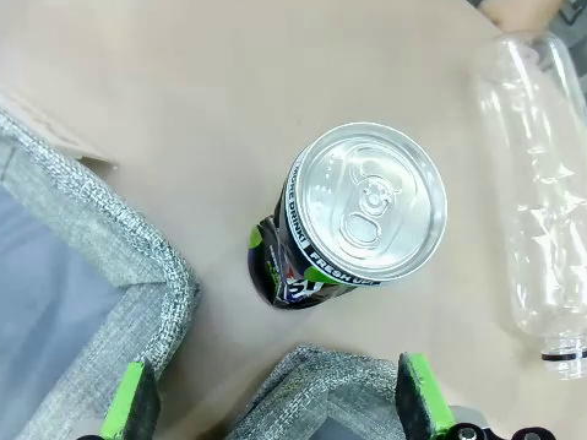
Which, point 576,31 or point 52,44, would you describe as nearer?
point 52,44

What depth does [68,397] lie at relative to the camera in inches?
8.04

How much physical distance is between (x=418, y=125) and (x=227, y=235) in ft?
0.507

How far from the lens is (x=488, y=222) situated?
0.981 ft

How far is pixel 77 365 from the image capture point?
0.696 ft

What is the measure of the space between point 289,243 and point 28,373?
0.175 meters

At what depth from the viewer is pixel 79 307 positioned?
0.736 feet

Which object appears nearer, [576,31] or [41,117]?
[41,117]

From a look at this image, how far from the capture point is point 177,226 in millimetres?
255

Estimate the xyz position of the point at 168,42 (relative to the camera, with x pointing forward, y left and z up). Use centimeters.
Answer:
(27.8, 8.3, 12.2)

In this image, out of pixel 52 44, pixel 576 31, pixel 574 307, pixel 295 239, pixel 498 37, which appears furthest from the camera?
pixel 576 31

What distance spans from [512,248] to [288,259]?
0.690 ft

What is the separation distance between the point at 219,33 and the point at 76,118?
0.112 meters

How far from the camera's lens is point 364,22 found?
313 millimetres

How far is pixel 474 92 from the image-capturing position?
32.1 cm

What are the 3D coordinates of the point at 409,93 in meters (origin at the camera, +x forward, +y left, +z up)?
(0.307, -0.085, 0.092)

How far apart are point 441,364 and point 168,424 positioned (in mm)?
177

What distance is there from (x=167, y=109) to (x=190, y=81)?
0.082 ft

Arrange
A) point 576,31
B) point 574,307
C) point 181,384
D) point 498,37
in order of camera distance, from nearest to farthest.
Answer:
point 181,384 < point 574,307 < point 498,37 < point 576,31

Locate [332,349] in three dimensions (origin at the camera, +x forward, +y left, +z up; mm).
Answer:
(258, -24, -78)

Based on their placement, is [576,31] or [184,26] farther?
[576,31]

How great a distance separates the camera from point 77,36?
0.266 meters

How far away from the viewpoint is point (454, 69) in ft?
1.054
